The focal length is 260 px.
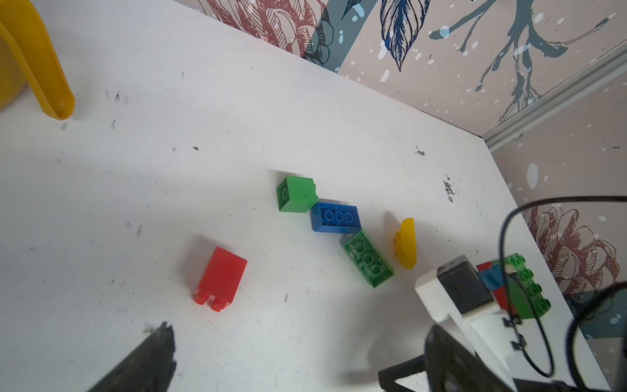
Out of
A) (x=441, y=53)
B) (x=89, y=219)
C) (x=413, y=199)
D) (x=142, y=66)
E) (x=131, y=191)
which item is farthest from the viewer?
(x=441, y=53)

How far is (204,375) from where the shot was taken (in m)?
0.213

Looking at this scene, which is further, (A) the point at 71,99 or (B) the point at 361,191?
(B) the point at 361,191

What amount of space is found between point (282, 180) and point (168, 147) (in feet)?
0.445

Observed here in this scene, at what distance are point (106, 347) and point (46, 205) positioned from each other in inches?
4.82

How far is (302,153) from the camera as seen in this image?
38.8 centimetres

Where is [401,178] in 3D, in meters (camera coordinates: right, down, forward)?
(0.162, -0.030, 0.491)

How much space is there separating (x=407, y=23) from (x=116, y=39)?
49.9cm

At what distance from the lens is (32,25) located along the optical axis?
0.538 feet

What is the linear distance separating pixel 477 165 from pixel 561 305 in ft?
1.075

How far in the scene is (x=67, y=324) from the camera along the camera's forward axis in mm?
182

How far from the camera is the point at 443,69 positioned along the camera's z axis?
0.618 m

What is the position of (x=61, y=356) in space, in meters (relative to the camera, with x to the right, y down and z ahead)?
(-0.179, 0.107, 0.174)

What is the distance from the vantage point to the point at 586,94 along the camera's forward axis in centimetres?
66.9

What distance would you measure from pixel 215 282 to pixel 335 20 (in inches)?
18.98

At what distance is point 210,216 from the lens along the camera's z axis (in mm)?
273

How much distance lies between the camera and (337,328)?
29.3 cm

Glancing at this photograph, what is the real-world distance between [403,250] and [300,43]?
409mm

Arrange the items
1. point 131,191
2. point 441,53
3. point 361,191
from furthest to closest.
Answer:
point 441,53
point 361,191
point 131,191

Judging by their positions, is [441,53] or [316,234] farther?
[441,53]

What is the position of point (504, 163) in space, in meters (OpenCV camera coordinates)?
(0.567, -0.090, 0.807)

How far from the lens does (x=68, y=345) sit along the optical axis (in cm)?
17.8

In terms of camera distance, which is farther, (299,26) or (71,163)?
(299,26)
